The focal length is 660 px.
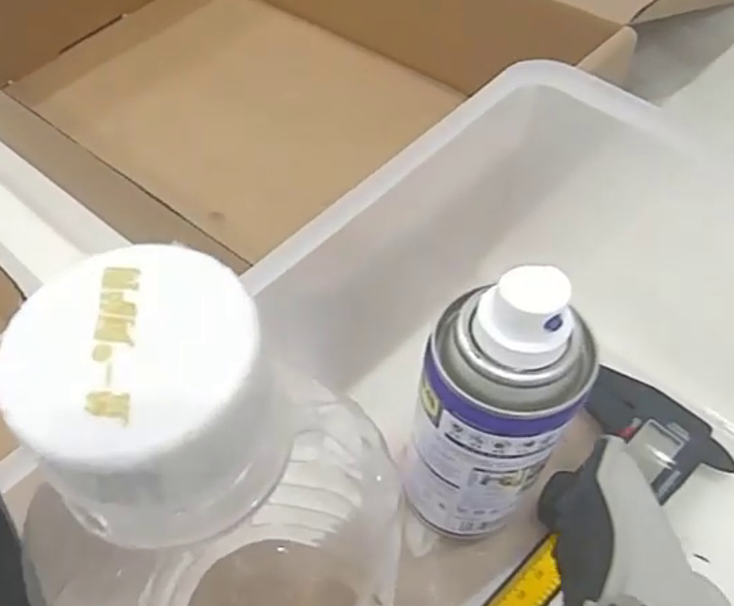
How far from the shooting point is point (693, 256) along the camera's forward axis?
0.825 ft

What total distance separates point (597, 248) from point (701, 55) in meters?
0.227

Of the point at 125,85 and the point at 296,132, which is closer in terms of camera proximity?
the point at 296,132

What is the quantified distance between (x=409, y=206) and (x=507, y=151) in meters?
0.055

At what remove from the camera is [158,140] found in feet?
1.249

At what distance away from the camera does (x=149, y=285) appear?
72 millimetres

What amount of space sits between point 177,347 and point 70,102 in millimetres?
394

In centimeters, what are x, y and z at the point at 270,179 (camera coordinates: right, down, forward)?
(-5.2, -6.6, 36.2)

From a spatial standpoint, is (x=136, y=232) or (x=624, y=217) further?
(x=136, y=232)

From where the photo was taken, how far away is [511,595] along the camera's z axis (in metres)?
0.221

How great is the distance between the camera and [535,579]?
22.5cm

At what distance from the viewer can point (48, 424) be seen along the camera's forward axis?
0.061 meters

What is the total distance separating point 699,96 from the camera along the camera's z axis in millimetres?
412

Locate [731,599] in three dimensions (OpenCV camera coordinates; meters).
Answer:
(0.129, 0.103, 0.229)

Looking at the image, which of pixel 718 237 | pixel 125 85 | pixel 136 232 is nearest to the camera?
pixel 718 237

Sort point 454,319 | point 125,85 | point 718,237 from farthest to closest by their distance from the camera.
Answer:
point 125,85 → point 718,237 → point 454,319

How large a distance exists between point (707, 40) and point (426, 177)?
1.017 ft

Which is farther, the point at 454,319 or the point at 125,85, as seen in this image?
the point at 125,85

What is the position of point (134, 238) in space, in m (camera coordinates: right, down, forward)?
(-0.115, -0.033, 0.320)

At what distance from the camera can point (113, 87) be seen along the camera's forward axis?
413mm

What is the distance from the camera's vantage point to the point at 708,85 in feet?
1.375

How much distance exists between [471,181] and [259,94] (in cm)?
19.9

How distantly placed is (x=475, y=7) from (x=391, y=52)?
65 millimetres
